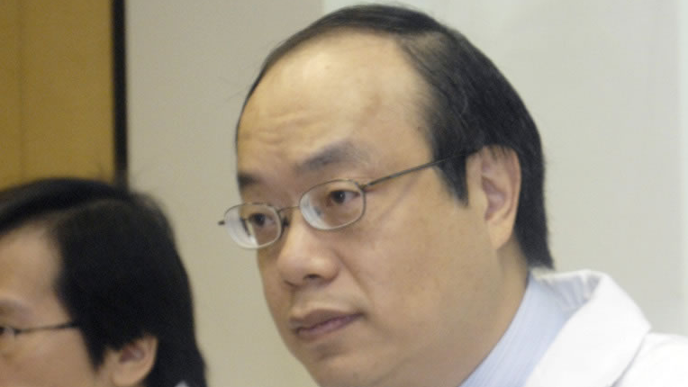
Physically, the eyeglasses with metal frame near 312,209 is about 0.16 m in length.
